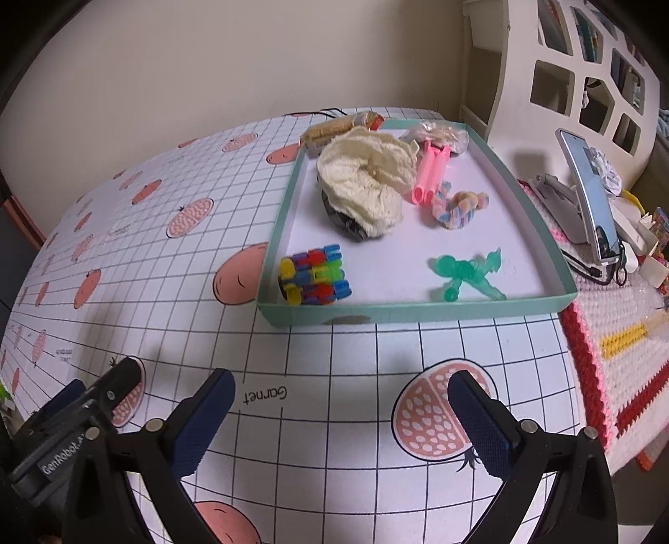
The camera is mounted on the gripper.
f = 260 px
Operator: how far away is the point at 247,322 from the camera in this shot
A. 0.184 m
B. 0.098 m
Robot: A
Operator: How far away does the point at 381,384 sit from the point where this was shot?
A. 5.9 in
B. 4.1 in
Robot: A
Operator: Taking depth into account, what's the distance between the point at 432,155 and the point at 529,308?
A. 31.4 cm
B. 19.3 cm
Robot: B
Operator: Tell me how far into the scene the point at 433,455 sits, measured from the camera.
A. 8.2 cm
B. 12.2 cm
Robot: B
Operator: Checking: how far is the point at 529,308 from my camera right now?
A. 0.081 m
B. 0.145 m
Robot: B
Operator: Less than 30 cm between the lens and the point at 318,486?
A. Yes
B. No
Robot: A
